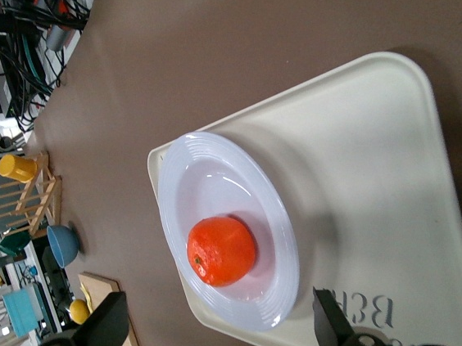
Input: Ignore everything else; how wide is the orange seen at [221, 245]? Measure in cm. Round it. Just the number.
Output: 7
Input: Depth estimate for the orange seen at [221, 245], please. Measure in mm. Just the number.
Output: 312
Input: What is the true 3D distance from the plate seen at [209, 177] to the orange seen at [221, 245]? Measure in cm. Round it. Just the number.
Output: 10
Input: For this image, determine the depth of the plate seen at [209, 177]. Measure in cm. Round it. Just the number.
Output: 38
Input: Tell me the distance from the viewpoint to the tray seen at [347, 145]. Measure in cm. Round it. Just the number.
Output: 24
